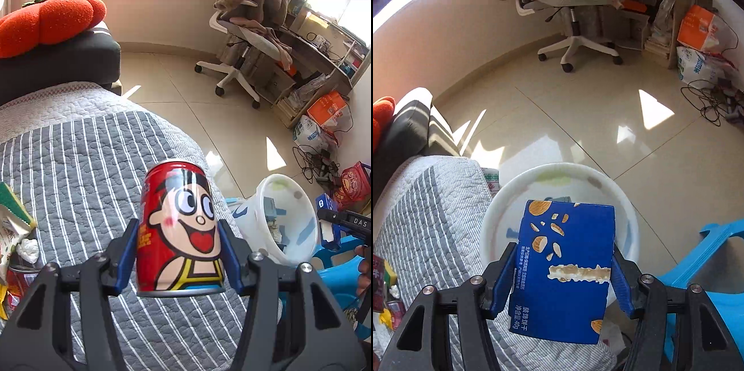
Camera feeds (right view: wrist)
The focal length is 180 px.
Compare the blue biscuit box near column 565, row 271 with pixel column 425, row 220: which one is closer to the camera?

blue biscuit box near column 565, row 271

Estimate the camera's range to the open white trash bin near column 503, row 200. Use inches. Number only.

8.7

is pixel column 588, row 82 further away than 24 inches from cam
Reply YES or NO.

YES.

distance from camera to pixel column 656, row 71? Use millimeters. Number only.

771

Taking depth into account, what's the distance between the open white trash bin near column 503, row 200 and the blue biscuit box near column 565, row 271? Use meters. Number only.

0.154

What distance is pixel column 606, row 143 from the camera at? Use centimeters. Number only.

60.2

